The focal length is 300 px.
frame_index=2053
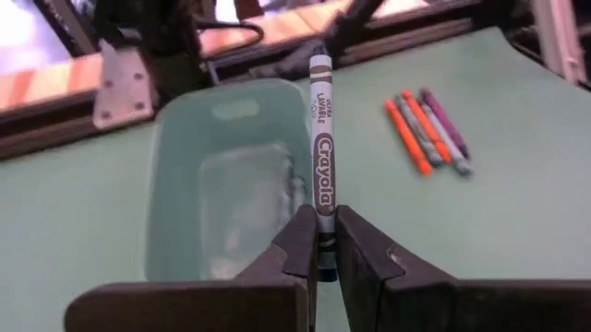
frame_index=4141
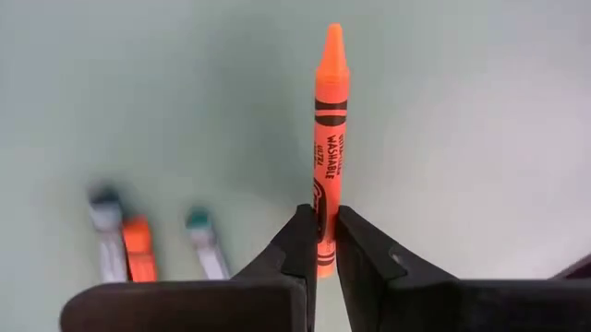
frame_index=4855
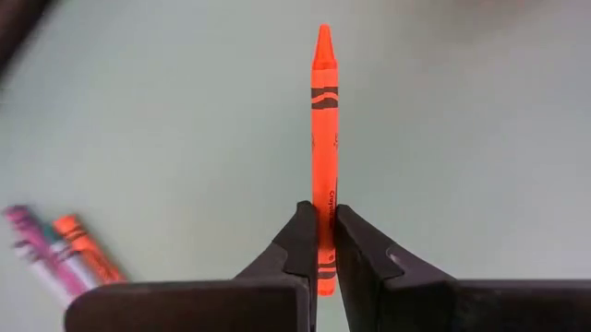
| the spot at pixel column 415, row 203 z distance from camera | 14.5cm |
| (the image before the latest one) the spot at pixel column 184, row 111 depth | 9.6cm |
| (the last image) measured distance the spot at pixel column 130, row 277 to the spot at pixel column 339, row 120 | 13.8cm |
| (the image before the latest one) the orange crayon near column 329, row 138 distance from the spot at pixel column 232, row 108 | 3.5cm |
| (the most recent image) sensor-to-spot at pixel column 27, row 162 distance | 15.2cm |
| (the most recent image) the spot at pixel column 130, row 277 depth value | 16.1cm |
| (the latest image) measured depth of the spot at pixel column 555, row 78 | 13.6cm |
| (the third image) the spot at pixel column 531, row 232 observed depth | 14.7cm |
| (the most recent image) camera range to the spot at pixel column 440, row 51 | 13.5cm |
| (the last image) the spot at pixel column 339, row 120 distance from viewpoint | 13.9cm |
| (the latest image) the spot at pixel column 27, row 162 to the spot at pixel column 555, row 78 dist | 26.1cm |
